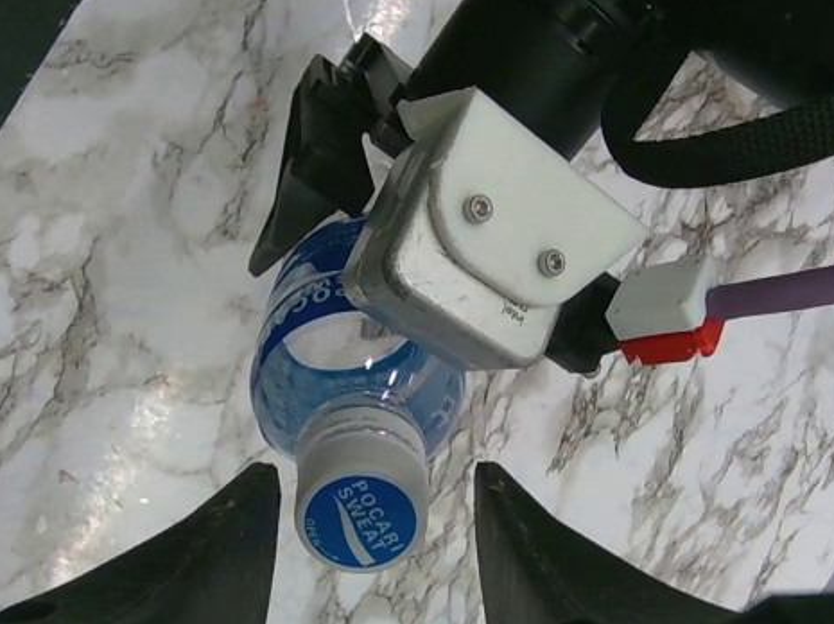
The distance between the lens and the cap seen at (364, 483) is 15 cm.
